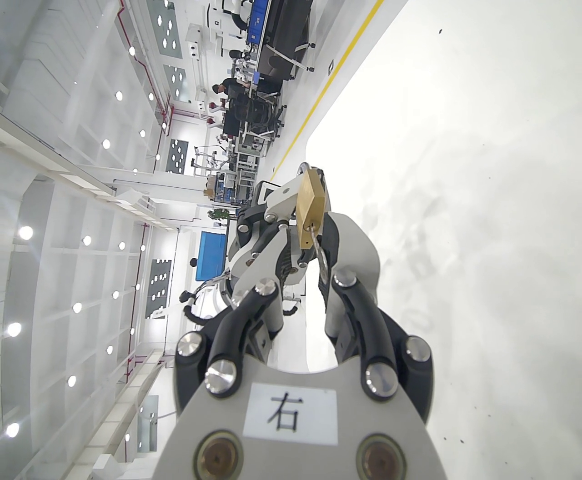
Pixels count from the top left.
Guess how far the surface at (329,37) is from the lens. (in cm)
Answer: 246.7 cm.
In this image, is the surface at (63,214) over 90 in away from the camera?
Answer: Yep.
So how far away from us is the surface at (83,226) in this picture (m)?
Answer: 4.088 m.
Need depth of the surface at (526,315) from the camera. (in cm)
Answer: 15.1 cm.
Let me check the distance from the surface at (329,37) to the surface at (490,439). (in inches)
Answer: 131.6 in.
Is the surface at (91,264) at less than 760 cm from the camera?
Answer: Yep.
